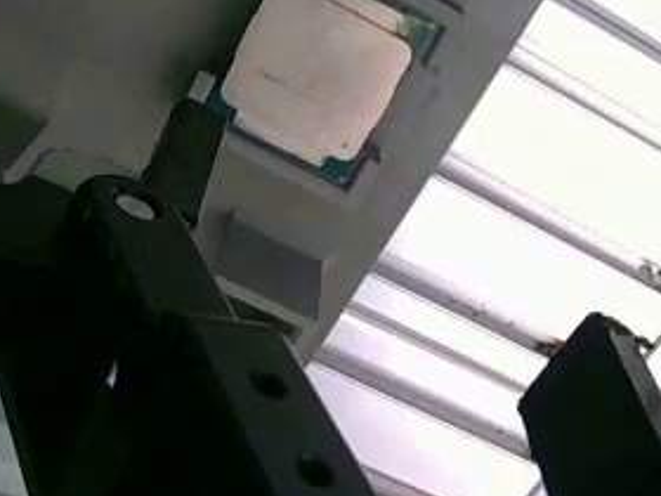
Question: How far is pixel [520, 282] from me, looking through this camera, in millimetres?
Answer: 309 mm.

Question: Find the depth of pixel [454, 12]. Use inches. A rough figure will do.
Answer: 10 in.

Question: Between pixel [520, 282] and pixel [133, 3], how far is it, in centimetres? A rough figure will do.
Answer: 15 cm.

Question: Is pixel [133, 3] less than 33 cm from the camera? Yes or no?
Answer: Yes.

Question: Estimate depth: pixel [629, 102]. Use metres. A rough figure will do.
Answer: 0.28 m.

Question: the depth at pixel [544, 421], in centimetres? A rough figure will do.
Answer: 14 cm.

